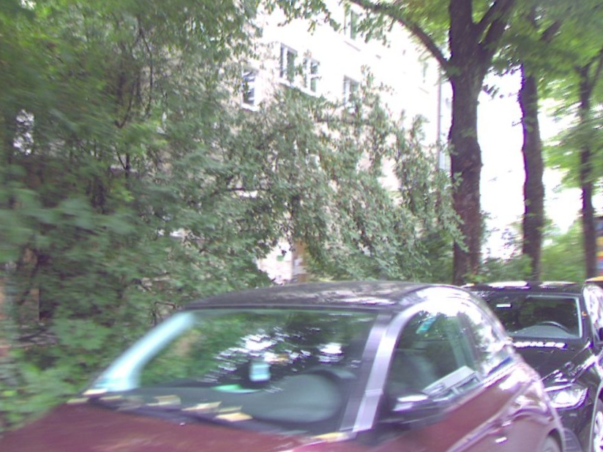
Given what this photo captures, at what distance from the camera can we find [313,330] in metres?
4.28

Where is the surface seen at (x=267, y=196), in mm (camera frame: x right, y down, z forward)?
(-466, -354, 9242)

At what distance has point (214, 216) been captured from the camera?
830 centimetres

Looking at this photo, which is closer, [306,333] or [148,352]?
[148,352]

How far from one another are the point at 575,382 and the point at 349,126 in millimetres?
5489

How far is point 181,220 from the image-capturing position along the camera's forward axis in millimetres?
7697

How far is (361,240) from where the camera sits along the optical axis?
9.39m

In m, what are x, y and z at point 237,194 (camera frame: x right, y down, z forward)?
(-0.90, -0.40, 9.94)

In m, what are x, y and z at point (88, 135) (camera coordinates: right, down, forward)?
(-2.14, -0.89, 7.11)

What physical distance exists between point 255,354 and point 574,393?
8.29 feet

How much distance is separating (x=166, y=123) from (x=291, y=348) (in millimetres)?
4243

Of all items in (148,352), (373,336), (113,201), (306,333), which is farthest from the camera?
(113,201)

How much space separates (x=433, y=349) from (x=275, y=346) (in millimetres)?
1178

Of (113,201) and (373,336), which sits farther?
(113,201)

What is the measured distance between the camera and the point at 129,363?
3.48 metres

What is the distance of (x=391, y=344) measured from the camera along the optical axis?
3.04 m

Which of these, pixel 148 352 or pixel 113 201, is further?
pixel 113 201

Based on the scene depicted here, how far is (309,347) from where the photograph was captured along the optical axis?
14.4 feet

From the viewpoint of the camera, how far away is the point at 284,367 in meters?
4.51

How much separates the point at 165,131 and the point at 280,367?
4299mm

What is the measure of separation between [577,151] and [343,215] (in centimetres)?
2485

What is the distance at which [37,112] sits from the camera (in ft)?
20.6

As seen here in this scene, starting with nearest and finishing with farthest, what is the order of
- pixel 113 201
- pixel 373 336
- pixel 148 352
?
pixel 373 336
pixel 148 352
pixel 113 201
